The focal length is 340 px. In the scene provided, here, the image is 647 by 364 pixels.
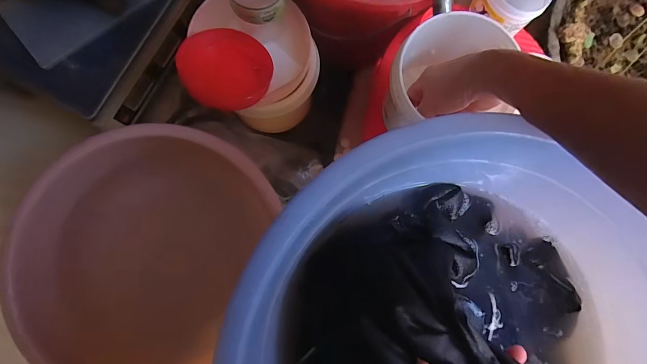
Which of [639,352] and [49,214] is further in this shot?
[49,214]

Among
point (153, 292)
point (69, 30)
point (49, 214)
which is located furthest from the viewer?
point (153, 292)

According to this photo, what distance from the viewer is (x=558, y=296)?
1.149ft

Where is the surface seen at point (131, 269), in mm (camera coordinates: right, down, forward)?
(-343, 155, 601)

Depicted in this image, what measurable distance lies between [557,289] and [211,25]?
0.541 meters

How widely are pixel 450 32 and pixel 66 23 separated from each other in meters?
0.553

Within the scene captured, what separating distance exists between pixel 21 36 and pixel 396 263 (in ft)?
2.013

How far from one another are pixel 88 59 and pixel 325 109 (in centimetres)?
39.7

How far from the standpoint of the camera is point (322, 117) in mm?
670

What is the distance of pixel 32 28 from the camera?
19.37 inches

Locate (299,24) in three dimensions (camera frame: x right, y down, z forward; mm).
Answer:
(-34, -224, 479)

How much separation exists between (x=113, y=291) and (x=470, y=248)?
0.570 meters

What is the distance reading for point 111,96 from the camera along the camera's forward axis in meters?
0.525

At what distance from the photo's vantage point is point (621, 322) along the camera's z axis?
13.09 inches

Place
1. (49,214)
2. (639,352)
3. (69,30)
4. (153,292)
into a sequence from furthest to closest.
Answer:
(153,292)
(69,30)
(49,214)
(639,352)

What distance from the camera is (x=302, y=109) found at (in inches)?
25.55

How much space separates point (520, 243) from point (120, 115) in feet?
1.946

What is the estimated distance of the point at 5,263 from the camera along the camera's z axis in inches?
16.99

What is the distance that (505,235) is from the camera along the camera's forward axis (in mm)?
361

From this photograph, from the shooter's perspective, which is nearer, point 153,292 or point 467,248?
point 467,248

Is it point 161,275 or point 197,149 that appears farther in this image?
point 161,275

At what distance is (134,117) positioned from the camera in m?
0.562

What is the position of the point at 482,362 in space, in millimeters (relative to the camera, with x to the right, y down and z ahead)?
(117, 132, 247)
